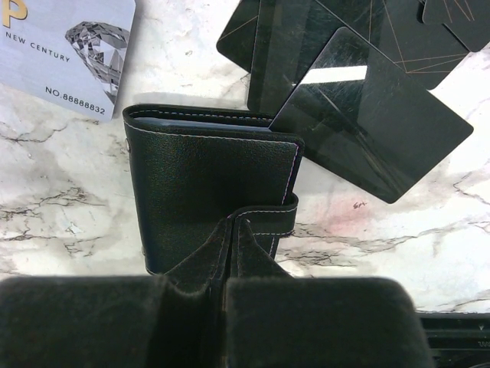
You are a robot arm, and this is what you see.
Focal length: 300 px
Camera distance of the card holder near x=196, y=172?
The camera is 5 inches from the card holder near x=196, y=172.
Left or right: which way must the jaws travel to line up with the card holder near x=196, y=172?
Left.
